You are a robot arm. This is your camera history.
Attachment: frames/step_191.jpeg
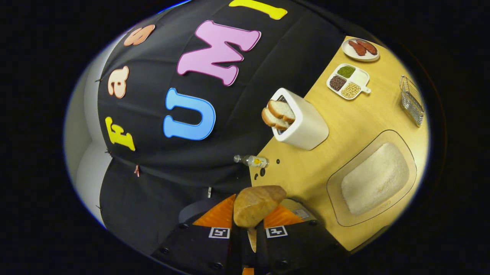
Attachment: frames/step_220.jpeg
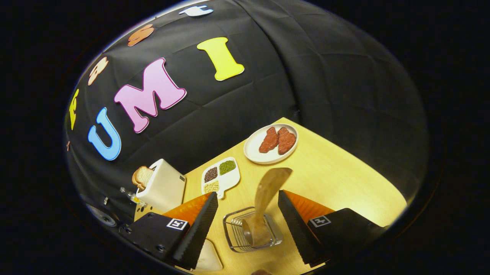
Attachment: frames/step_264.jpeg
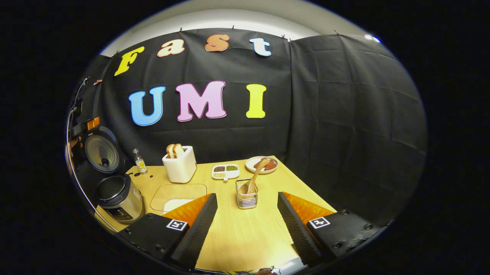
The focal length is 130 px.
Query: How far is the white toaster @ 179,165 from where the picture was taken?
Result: 0.537 meters
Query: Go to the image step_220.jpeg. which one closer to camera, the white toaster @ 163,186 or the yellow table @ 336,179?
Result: the yellow table
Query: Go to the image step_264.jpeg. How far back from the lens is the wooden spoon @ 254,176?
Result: 0.436 meters
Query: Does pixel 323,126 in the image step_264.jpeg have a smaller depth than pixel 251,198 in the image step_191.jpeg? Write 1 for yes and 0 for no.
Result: 0
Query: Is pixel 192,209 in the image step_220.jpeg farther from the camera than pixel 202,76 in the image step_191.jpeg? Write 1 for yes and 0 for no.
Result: 0
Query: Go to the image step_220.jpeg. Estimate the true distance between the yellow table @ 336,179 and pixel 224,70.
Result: 0.686 meters
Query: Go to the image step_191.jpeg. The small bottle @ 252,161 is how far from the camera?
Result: 0.631 meters
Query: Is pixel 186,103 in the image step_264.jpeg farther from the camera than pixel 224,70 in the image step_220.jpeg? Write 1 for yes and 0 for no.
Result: 1
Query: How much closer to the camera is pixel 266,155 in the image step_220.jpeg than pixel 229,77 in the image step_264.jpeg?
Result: 0.439 meters
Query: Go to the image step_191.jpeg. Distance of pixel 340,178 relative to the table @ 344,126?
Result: 0.192 meters
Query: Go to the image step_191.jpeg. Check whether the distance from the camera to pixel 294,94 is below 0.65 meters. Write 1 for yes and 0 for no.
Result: 1
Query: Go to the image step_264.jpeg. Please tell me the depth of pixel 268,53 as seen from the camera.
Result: 0.871 meters
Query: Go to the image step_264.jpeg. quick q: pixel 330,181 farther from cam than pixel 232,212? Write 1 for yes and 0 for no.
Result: 1
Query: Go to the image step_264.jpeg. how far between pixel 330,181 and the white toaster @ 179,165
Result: 1.106 meters
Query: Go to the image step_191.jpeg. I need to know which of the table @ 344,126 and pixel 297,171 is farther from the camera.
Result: pixel 297,171
